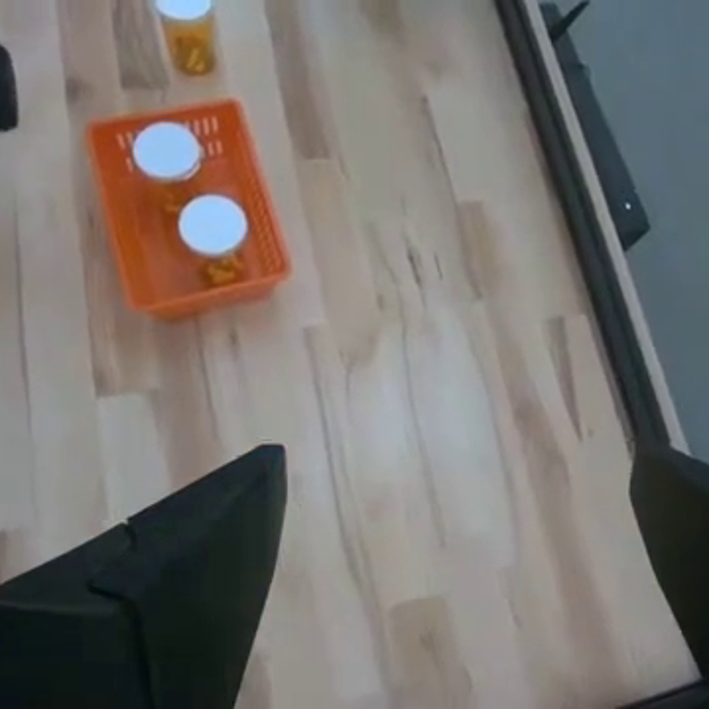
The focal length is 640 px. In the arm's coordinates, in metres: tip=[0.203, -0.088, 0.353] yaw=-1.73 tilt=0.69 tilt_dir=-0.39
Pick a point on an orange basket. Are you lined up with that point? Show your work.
Orange basket: pixel (176, 266)
Spot straight below the gripper: (316, 540)
Error right in the picture ≈ -0.116 m
Error up in the picture ≈ 0.202 m
Picture right, in the arm's axes = (cos(yaw), sin(yaw)) = (cos(-1.73), sin(-1.73)) = (-0.159, -0.987)
Picture up, in the arm's axes = (-sin(yaw), cos(yaw)) = (0.987, -0.159)
Move = error right × picture right + error up × picture up = -0.116 × (-0.159, -0.987) + 0.202 × (0.987, -0.159) = (0.218, 0.082) m
New position = tip + move = (0.203, -0.088) + (0.218, 0.082) = (0.421, -0.006) m
Length of the move = √(0.218² + 0.082²) = 0.233 m
Lined up (within 0.02 m)? 0.233 ≥ 0.02, so no
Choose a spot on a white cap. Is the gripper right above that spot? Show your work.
White cap: pixel (211, 217)
Spot straight below the gripper: (316, 540)
Error right in the picture ≈ -0.084 m
Error up in the picture ≈ 0.209 m
Picture right, in the arm's axes = (cos(yaw), sin(yaw)) = (cos(-1.73), sin(-1.73)) = (-0.159, -0.987)
Picture up, in the arm's axes = (-sin(yaw), cos(yaw)) = (0.987, -0.159)
Move = error right × picture right + error up × picture up = -0.084 × (-0.159, -0.987) + 0.209 × (0.987, -0.159) = (0.220, 0.050) m
New position = tip + move = (0.203, -0.088) + (0.220, 0.050) = (0.423, -0.038) m
Length of the move = √(0.220² + 0.050²) = 0.226 m
Lined up (within 0.02 m)? 0.226 ≥ 0.02, so no
